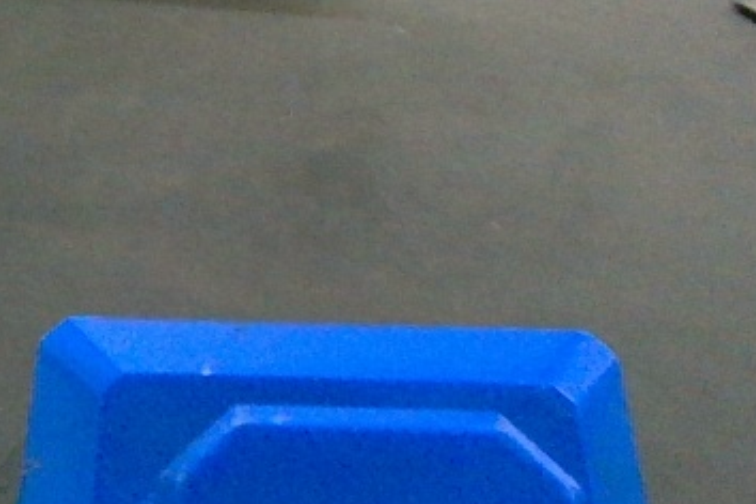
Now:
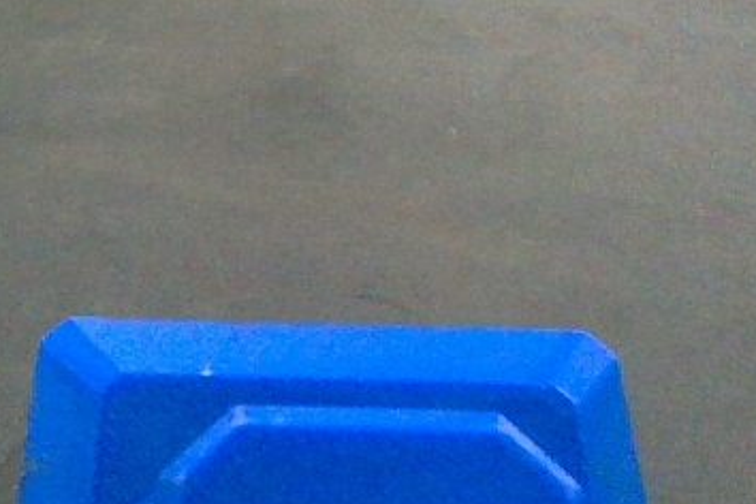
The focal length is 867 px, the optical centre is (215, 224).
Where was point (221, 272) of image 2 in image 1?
hidden
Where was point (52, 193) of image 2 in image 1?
[69, 295]
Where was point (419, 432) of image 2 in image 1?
on the gripper
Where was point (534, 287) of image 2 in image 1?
hidden
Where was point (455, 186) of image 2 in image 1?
[494, 298]
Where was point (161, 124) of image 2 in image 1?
[188, 209]
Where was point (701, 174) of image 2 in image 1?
out of view
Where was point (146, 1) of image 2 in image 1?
[185, 48]
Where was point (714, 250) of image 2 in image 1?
out of view
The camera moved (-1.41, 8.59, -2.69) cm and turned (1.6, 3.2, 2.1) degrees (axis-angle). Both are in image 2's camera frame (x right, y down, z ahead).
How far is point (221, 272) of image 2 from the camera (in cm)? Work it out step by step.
Match in image 1: hidden, so can't triangulate
Depth ≈ 50.6 cm
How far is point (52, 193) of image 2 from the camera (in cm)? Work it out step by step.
Match in image 1: (69, 295)
Lens distortion: small
Without the rotation = (69, 295) rotated by (-1.6, -3.2, -2.1) degrees = (21, 327)
Disparity in y = 327 - 193 = 134 px
Pixels from centre = 327 - 224 = 103 px
Depth = (focal length · move down - pixels from centre · move ahead) / disparity = (867 · 8.59 - 103 · (-2.69)) / 134 = (7447.53 - (-277.07)) / 134 = 7724.6 / 134 = 57.6 cm
